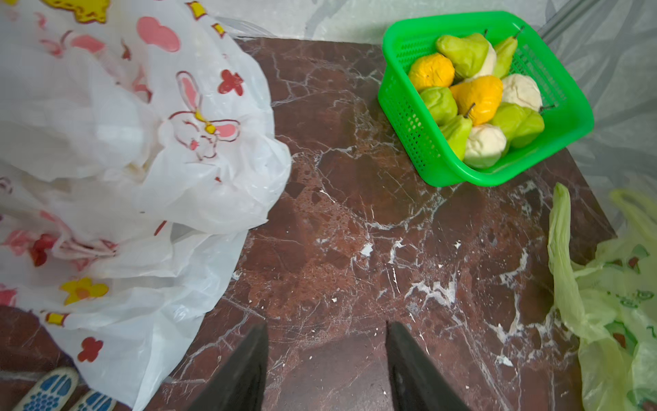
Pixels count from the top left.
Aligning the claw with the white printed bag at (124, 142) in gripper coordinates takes 13.1 cm to the left and 5.5 cm up.
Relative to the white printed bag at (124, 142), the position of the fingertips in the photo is lower.
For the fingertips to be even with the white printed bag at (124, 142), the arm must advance 8.7 cm.
